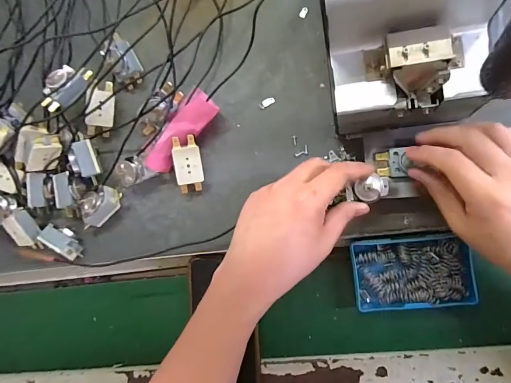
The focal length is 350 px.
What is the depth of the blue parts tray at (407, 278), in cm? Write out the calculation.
Edge pixels: (353, 277), (473, 268)
True span ~ 12.2 cm
Span in pixels = sqrt((473 - 353)**2 + (277 - 268)**2) = 120 px
Distance from the camera = focal length * true span / span in pixels = 350 * 12.2 / 120 = 35.6 cm
